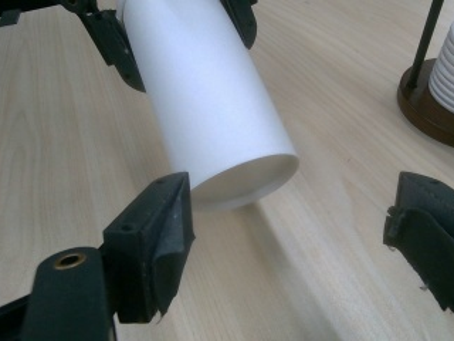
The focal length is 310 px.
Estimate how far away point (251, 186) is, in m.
0.14
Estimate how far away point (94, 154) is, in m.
0.22
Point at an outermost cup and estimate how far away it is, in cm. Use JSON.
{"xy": [229, 145], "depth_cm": 11.4}
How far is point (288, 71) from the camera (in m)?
0.28
